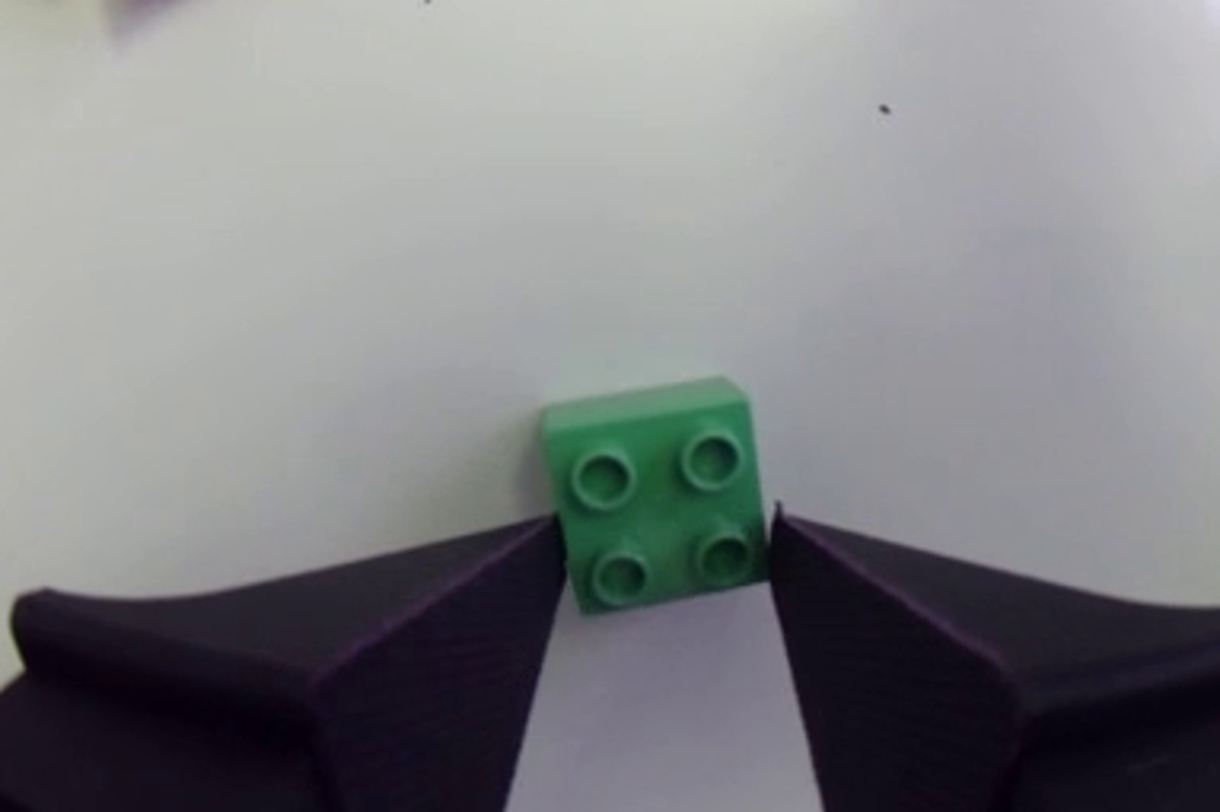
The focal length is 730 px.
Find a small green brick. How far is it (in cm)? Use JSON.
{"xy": [667, 488], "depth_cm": 10.6}
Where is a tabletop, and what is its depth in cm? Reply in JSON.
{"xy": [1014, 173], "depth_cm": 12.8}
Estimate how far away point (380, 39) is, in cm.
11.2
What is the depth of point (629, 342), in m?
0.123
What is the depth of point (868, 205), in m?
0.125
